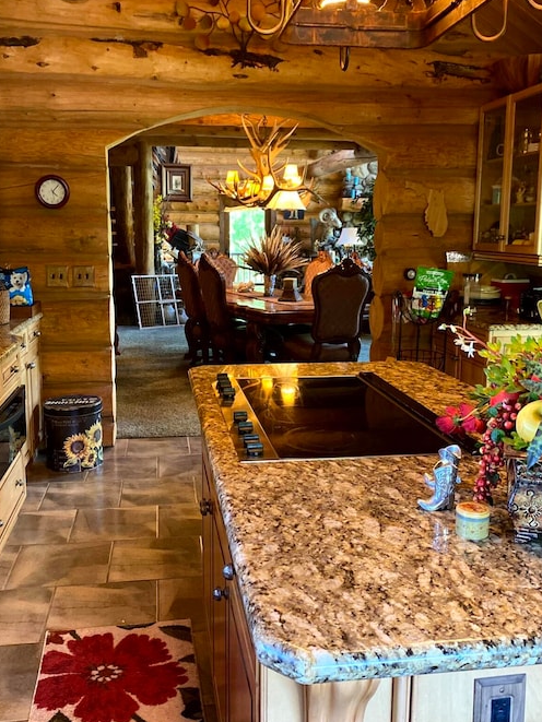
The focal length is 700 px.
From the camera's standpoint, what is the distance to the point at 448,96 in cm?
460

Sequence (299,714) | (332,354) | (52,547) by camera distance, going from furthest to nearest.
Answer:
(332,354) > (52,547) > (299,714)

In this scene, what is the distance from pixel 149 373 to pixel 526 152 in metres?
4.18

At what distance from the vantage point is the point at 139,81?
14.0 feet

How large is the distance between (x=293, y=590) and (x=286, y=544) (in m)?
0.16

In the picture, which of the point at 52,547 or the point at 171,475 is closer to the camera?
the point at 52,547

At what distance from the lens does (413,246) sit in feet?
15.5

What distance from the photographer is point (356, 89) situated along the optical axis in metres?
4.50

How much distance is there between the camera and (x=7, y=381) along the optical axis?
3.23 metres

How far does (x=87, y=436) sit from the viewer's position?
13.8ft

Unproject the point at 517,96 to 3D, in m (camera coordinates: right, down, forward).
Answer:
(1.49, -1.60, 4.24)

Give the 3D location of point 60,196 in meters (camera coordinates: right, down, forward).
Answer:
(-1.30, -1.02, 4.27)

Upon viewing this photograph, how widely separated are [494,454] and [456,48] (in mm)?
4028

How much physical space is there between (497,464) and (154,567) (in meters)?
2.13

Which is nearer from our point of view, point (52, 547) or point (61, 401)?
point (52, 547)

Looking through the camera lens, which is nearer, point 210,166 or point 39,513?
point 39,513

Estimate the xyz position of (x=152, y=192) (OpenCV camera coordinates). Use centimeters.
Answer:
(-178, -252, 1036)

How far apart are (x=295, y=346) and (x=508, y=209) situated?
2.03 metres

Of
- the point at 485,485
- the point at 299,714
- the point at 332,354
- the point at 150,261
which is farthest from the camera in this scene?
the point at 150,261

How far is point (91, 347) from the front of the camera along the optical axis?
4485 millimetres

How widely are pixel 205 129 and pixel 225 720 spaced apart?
7429mm

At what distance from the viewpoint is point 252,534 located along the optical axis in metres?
1.27

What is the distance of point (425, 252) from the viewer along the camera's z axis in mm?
4743
